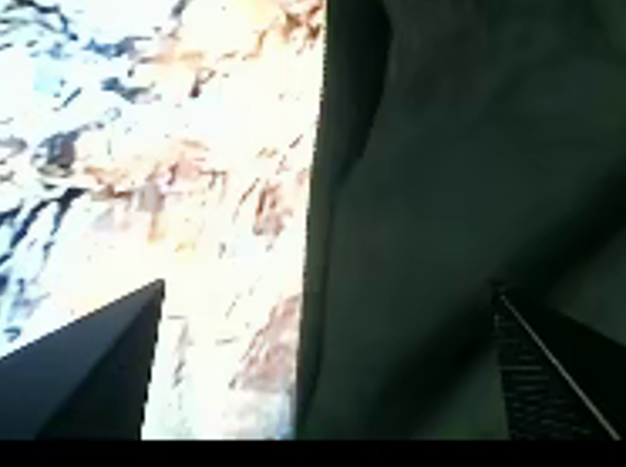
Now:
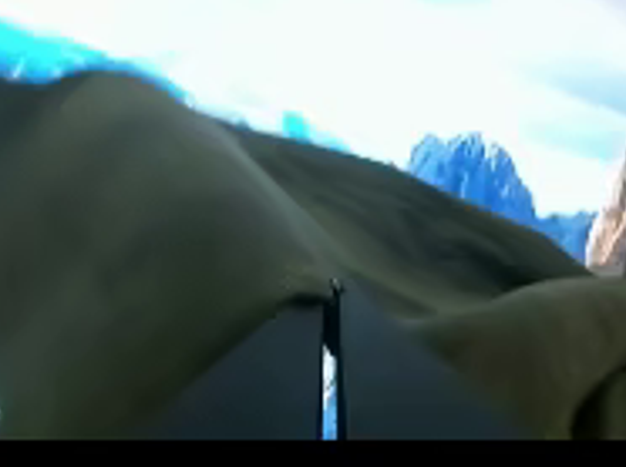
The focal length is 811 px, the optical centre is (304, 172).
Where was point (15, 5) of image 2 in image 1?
out of view
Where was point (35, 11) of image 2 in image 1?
out of view
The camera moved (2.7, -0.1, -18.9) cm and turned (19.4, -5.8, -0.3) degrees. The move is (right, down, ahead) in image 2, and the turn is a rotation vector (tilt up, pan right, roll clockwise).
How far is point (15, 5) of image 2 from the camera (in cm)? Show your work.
Same point in image 1: out of view, so can't triangulate
Estimated depth ≈ 43.7 cm
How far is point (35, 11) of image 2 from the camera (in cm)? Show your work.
Same point in image 1: out of view, so can't triangulate
Estimated depth ≈ 43.7 cm
